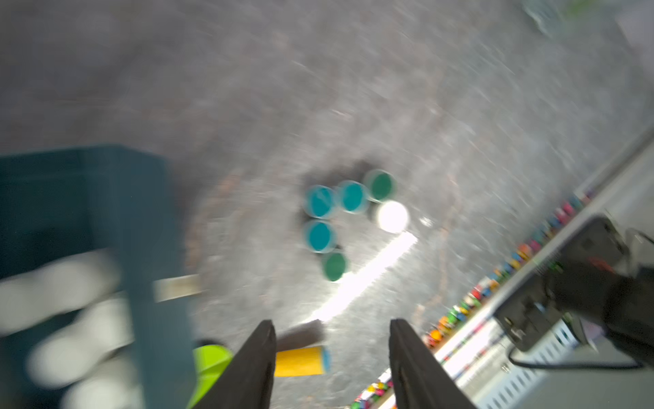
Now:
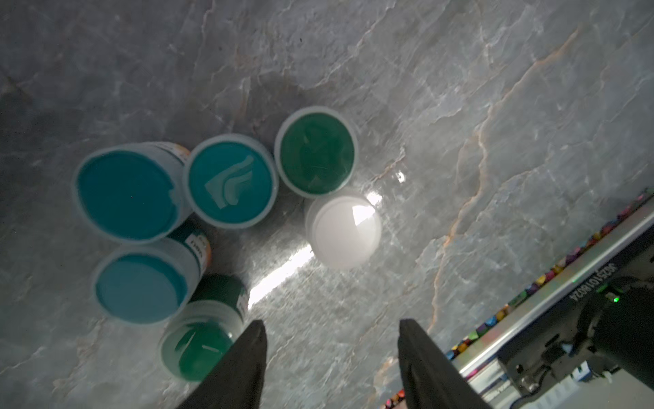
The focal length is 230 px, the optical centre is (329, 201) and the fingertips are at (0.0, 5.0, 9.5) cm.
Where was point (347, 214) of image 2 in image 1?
[392, 208]
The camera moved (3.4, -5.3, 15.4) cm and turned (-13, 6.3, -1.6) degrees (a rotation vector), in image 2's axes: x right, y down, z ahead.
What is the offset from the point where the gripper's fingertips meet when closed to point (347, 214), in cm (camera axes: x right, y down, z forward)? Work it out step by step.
Same point in image 1: (392, 208)
Lens distortion: small
Without the rotation = (392, 208) rotated by (13, -6.3, 1.6) degrees = (367, 157)
Disparity in y = 157 − 214 = -57 px
Pixels from centre = 157 − 201 = -44 px
Depth = (focal length × move down − pixels from centre × move ahead) / disparity = (230 × (-5.3) − (-44) × 15.4) / (-57) = (-1219 − (-677.6)) / (-57) = -541.4 / (-57) = 9.5 cm
Right of the camera = (x − centre x) × depth / focal length = (347 − 329) × 9.5 / 230 = 0.7 cm
Down from the camera = (y − centre y) × depth / focal length = (214 − 201) × 9.5 / 230 = 0.5 cm
From the fingertips = (right, down, depth) − fingertips = (0.7, 0.5, 9.5) − (0.0, 5.0, 9.5) = (0.7, -4.5, 0.0) cm
Between the fingers? no
